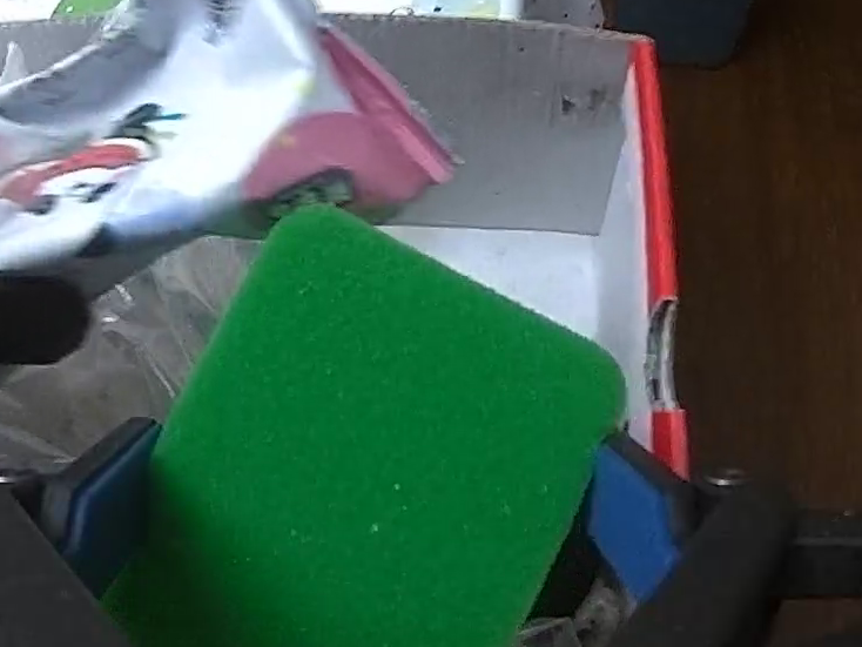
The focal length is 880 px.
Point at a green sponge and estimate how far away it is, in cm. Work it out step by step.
Pixel: (382, 465)
Edges: (176, 401), (541, 591)
Size in the image = sqrt((541 - 176)^2 + (591 - 401)^2) = 411 px
Actual size: about 6.2 cm
Depth = focal length * actual size / size in the image = 880 * 6.2 / 411 = 13.3 cm
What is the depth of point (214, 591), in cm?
12.1
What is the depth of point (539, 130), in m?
0.283
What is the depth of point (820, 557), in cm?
8.3
